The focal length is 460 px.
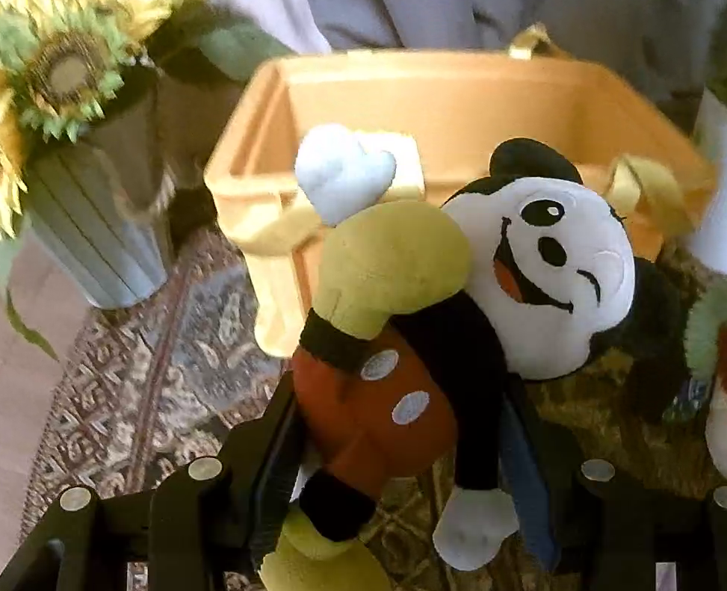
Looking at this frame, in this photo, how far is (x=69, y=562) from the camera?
5.3cm

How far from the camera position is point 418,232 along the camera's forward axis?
3.63 inches

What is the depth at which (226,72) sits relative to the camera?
29.6 cm

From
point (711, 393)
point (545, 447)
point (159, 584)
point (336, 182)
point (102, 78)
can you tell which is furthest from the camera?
point (711, 393)

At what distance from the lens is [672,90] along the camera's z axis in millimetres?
408

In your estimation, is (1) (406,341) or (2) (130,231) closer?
(1) (406,341)

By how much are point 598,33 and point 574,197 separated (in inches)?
12.24

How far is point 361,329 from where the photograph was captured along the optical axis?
0.309ft

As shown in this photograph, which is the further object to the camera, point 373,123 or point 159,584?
point 373,123

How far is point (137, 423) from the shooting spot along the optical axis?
28.1cm

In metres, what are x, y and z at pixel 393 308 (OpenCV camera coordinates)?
(0.006, 0.003, 0.092)

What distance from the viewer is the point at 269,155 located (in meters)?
0.283

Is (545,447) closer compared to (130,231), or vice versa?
(545,447)

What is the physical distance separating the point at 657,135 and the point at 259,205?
0.258 metres

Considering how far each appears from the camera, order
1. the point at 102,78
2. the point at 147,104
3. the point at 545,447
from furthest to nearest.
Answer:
the point at 147,104 → the point at 102,78 → the point at 545,447

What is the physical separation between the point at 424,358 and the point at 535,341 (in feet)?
0.094

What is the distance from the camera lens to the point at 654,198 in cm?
19.7

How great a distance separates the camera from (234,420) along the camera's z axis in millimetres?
281

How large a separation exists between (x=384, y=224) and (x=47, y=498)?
12.22 inches

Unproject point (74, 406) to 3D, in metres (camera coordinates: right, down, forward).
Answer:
(-0.218, 0.086, 0.289)

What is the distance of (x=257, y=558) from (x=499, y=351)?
0.234 feet

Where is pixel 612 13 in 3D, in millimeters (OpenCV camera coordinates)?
(205, -235, 290)

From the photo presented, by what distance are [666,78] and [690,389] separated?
1.288 ft
